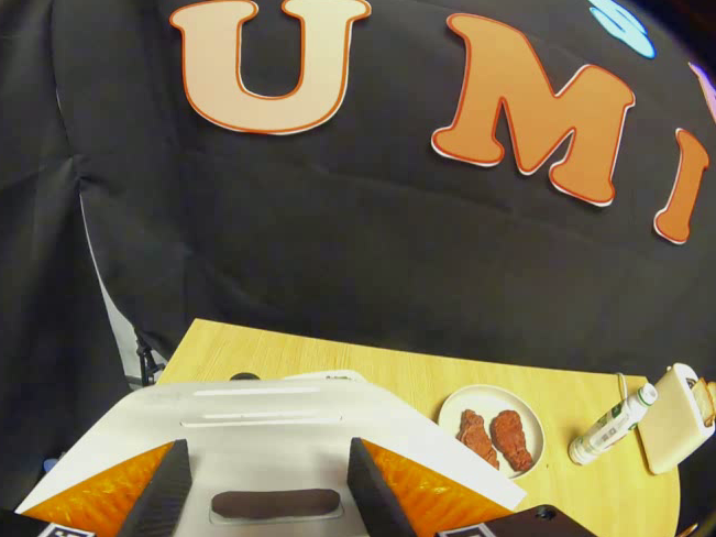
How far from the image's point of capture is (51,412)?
0.54 metres

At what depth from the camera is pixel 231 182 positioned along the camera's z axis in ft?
1.97

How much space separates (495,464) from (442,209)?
46.6 cm

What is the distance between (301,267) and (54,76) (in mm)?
740

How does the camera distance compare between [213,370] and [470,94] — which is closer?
[470,94]

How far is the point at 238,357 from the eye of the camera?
0.59 meters

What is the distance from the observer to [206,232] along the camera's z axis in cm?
66.9

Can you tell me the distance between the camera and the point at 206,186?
613mm

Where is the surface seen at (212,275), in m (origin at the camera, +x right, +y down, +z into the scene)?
(-0.319, 0.014, 0.728)

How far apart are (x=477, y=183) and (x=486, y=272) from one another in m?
0.18

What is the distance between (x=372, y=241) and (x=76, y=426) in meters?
0.96

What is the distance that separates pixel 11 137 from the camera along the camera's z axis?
0.36 metres

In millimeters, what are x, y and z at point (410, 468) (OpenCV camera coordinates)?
(25, 84, 114)

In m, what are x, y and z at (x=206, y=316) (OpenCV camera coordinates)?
(-0.374, 0.132, 0.803)

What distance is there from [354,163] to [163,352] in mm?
863

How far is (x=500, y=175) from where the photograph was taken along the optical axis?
0.52 meters

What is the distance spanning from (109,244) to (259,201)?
1.479 ft

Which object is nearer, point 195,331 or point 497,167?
point 497,167

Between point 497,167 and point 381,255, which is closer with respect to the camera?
point 497,167

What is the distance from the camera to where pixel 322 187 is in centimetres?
58.9

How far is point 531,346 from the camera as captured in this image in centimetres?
67.3
